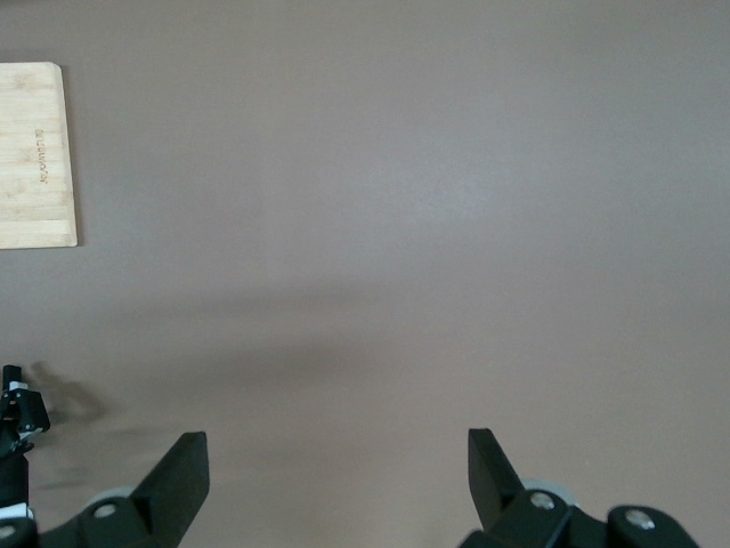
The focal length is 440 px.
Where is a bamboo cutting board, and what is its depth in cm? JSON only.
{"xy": [37, 193], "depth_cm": 58.9}
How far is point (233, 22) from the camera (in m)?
0.577
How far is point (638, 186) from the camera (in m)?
0.592
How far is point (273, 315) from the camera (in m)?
0.615
